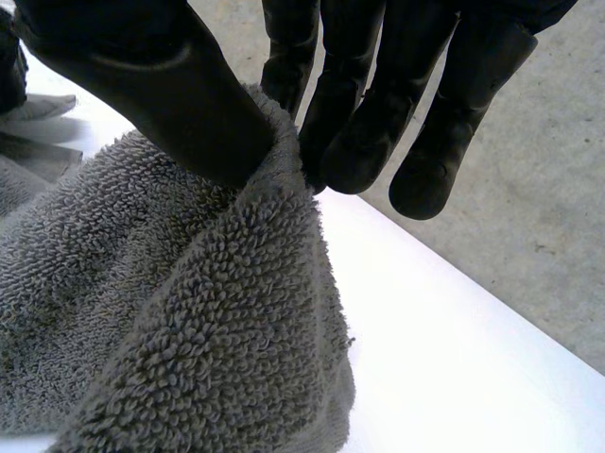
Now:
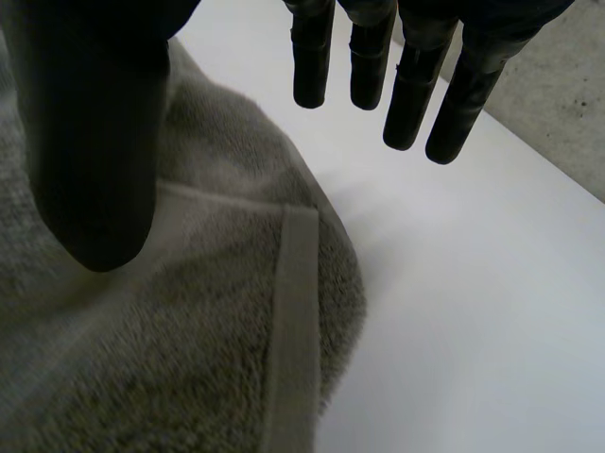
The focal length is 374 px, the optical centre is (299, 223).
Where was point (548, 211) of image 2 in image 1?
[405, 273]
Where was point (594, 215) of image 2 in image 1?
[439, 271]
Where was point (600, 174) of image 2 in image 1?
[441, 238]
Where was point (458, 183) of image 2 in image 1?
[333, 258]
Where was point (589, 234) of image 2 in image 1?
[436, 287]
